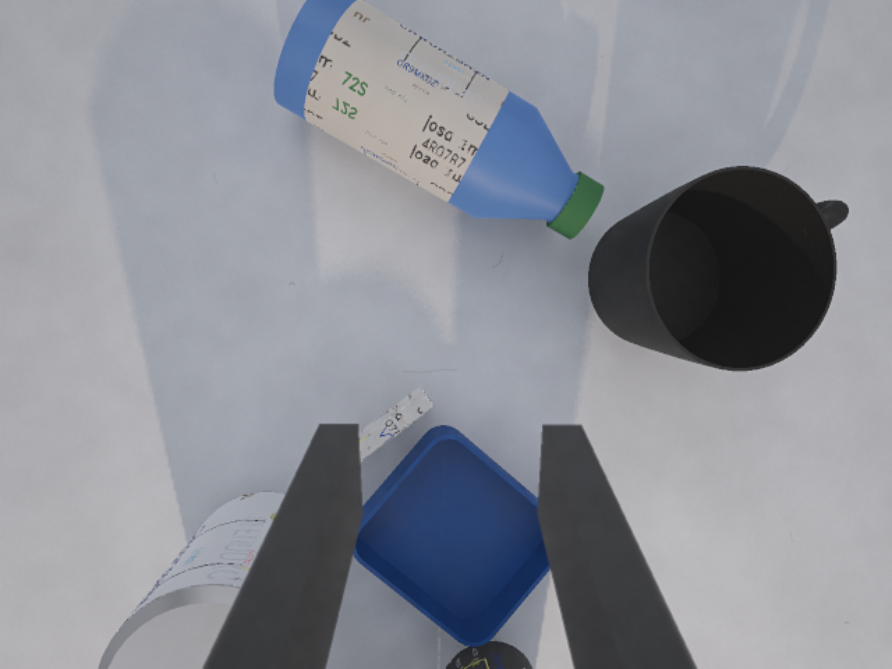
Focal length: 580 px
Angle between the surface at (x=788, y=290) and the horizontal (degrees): 87
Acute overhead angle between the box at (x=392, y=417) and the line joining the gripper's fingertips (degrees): 36
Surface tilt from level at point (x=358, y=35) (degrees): 12
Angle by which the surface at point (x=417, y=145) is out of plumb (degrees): 48
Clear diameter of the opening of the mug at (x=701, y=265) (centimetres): 8.2
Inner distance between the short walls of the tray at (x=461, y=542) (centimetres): 8.6
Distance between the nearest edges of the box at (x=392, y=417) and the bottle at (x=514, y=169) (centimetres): 8.9
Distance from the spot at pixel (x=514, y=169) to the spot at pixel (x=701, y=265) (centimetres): 13.2
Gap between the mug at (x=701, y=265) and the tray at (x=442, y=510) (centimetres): 9.3
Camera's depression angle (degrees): 83
